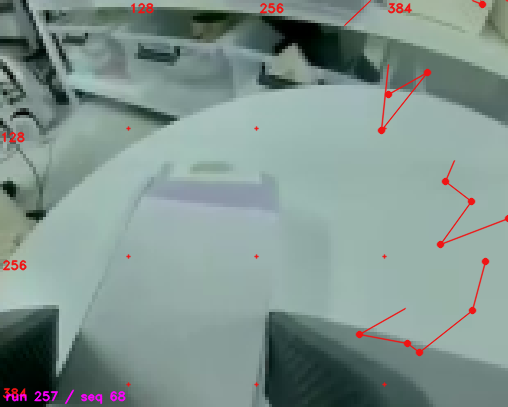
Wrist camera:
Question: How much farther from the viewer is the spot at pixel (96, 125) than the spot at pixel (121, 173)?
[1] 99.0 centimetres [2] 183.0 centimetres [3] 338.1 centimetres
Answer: [1] 99.0 centimetres

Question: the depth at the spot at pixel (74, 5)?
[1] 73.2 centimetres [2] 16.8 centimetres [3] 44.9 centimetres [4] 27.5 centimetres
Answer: [1] 73.2 centimetres

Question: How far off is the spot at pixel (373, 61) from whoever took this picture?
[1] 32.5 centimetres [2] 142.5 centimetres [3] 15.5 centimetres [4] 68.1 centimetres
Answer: [4] 68.1 centimetres

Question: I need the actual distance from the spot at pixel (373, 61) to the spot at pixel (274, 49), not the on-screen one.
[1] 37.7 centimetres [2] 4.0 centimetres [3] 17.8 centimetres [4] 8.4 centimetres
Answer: [1] 37.7 centimetres

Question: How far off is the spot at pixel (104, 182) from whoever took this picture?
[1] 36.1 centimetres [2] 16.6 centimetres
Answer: [2] 16.6 centimetres

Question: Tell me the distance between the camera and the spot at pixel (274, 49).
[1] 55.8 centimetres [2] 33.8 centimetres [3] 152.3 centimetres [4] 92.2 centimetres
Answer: [4] 92.2 centimetres

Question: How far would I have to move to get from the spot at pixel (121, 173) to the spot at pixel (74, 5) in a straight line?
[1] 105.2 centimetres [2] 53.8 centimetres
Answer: [1] 105.2 centimetres

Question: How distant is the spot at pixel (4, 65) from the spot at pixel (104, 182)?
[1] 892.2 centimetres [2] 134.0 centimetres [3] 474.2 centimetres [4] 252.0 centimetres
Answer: [2] 134.0 centimetres

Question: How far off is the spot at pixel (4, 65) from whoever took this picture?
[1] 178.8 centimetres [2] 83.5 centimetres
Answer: [2] 83.5 centimetres

